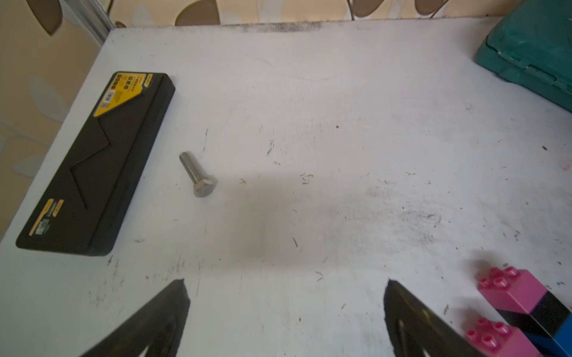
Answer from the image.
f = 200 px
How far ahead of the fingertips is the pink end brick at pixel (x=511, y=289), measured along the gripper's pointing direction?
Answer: Still 5.6 centimetres.
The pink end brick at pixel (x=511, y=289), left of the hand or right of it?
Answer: Hmm, right.
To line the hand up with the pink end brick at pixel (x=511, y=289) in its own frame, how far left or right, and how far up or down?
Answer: It's 20.7 centimetres to the right and 7.8 centimetres down.
